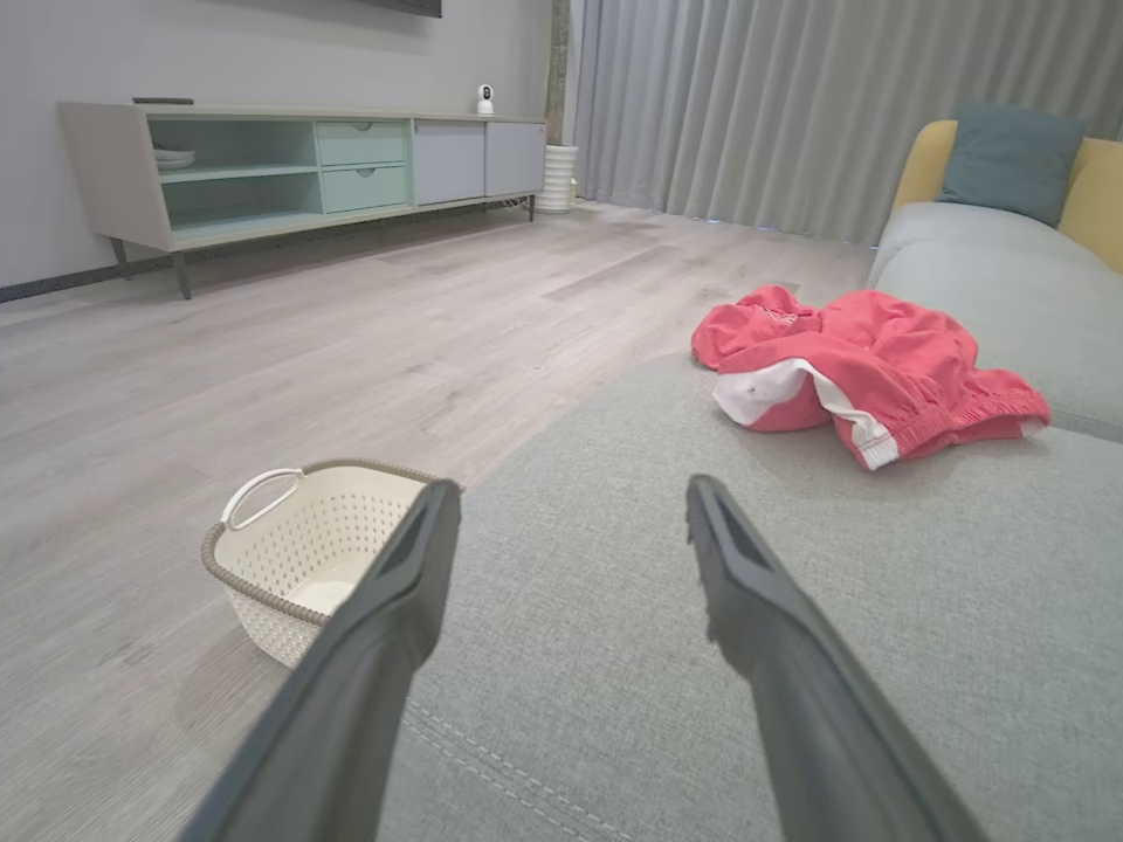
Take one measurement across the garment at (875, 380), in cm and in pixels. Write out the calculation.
Physical span ≈ 27.6 cm
Opposite edges: (700, 321), (1029, 433)
Apparent span = √((1029 − 700)² + (433 − 321)²) = 348 px
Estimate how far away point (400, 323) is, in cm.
163.8
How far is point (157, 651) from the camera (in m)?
0.648
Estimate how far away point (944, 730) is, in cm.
22.1
